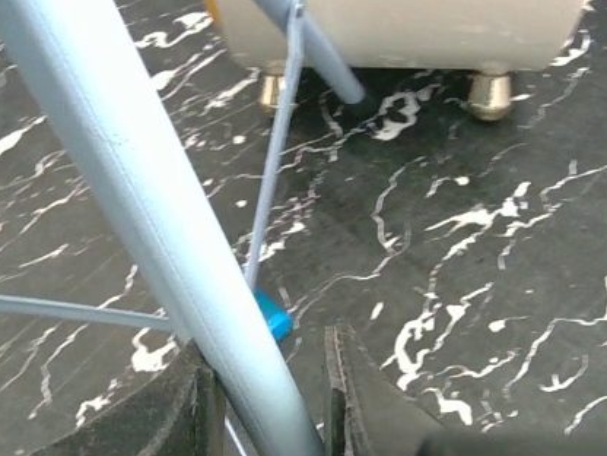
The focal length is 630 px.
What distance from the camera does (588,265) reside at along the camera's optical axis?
32.1cm

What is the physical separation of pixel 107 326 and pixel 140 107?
0.26 metres

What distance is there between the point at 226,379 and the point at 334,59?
241mm

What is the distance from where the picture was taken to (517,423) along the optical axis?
0.28 m

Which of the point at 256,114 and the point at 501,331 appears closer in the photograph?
the point at 501,331

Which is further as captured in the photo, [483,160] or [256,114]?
[256,114]

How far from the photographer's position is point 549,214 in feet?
1.12

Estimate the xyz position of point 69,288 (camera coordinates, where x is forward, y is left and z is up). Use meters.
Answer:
(0.344, 0.127, -0.033)

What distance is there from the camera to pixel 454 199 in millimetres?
352

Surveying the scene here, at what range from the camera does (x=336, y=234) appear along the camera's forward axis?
13.64 inches

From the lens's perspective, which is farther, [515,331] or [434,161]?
[434,161]

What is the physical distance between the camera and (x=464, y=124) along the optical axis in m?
0.38

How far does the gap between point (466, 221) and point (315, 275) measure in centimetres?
8.7

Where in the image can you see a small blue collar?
[275, 319]

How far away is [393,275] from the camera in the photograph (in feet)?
1.08

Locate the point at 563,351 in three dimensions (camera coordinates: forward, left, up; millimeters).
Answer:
(297, -125, -59)

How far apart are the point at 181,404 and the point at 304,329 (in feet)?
0.74

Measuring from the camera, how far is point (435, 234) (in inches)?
13.41
